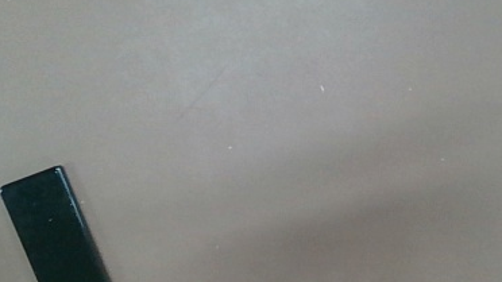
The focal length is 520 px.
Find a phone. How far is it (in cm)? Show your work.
Location: (58, 240)
Endpoints: (27, 256), (89, 230)
Apparent span = sqrt((89 - 27)^2 + (256 - 230)^2) = 67 px
Actual span ≈ 7.6 cm
Depth = focal length * actual span / apparent span = 520 * 7.6 / 67 = 59.0 cm
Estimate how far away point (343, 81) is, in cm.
53.6
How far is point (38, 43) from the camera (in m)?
0.537
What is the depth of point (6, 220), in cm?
56.7
